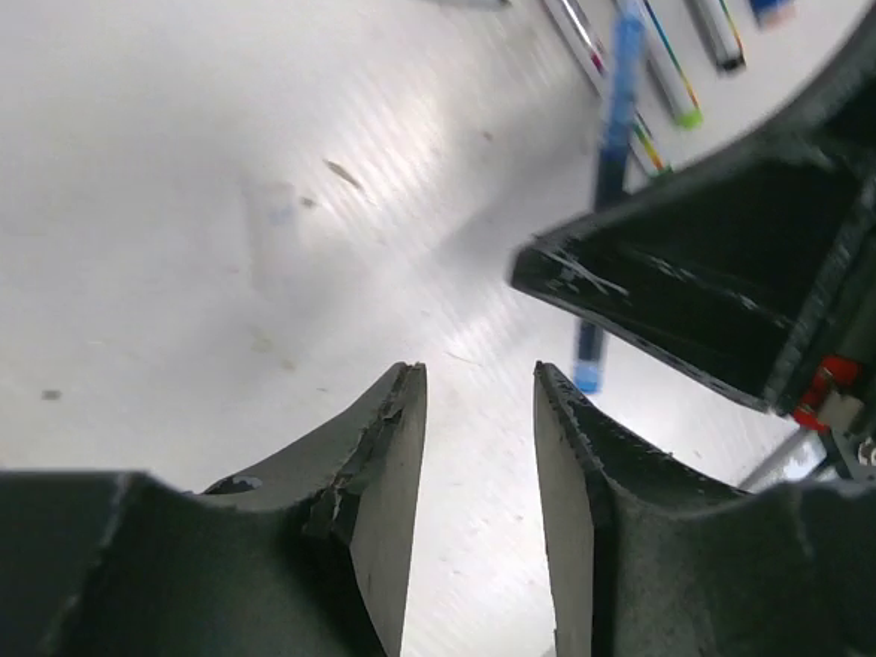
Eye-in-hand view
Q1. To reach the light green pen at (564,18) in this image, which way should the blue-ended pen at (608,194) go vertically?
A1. Up.

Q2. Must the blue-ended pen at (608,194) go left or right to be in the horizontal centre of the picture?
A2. Left.

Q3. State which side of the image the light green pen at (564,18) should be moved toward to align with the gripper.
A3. Left.

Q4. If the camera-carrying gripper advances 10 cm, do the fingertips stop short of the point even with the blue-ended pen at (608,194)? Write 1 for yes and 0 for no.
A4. 0

